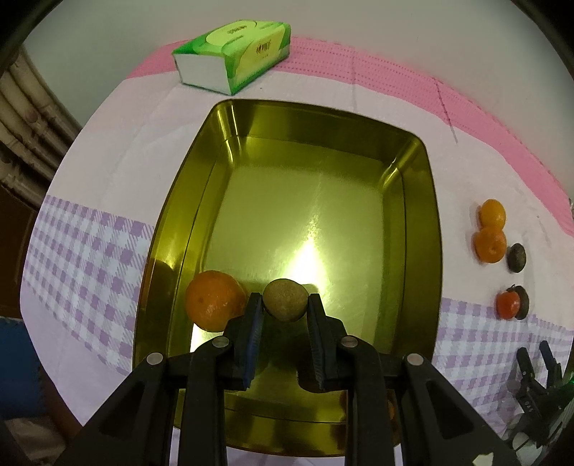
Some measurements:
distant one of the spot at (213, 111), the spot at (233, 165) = The spot at (233, 165)
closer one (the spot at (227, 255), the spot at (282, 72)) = The spot at (227, 255)
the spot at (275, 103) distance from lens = 14.6 centimetres
